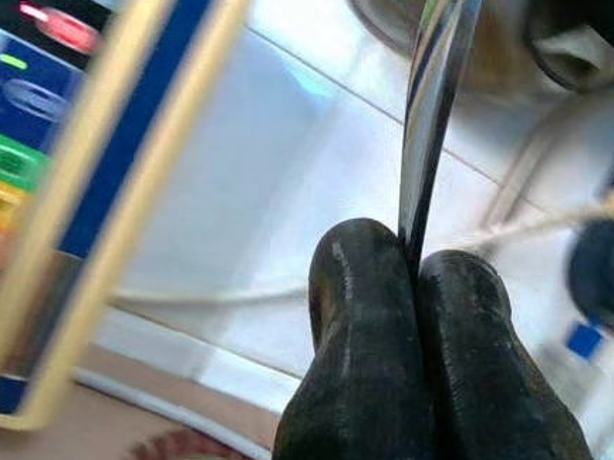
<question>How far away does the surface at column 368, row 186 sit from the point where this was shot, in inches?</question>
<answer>19.1 in</answer>
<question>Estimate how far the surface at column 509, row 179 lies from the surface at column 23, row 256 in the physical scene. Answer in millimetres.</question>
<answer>387 mm</answer>
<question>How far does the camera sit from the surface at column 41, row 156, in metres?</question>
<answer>0.263 m</answer>
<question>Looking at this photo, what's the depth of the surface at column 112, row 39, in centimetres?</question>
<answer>25.9 cm</answer>
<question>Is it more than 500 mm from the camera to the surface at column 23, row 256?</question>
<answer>no</answer>
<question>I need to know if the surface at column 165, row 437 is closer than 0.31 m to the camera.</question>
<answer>no</answer>
